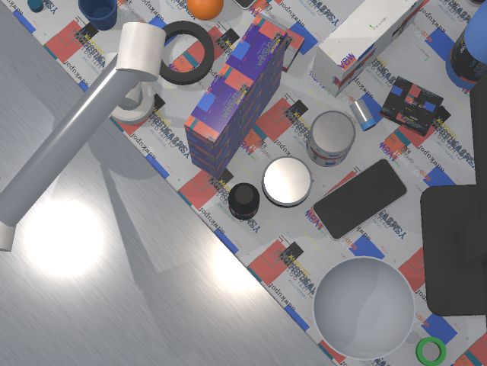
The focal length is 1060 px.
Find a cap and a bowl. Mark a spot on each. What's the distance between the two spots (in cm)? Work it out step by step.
Cap: at (36, 5), depth ≈ 184.2 cm
Bowl: at (364, 308), depth ≈ 177.2 cm
Difference across the image ≈ 76.1 cm
Depth difference = 184.2 - 177.2 = 7.0 cm
Straight-line distance = √(difference across the image² + depth difference²) = √(76.1² + 7.0²) = 76.4 cm
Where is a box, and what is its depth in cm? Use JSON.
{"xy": [236, 97], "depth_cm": 153.4}
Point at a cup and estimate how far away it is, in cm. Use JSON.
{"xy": [100, 13], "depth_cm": 185.8}
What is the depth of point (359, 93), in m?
1.840
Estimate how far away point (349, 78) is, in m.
1.784
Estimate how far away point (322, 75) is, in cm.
179.5
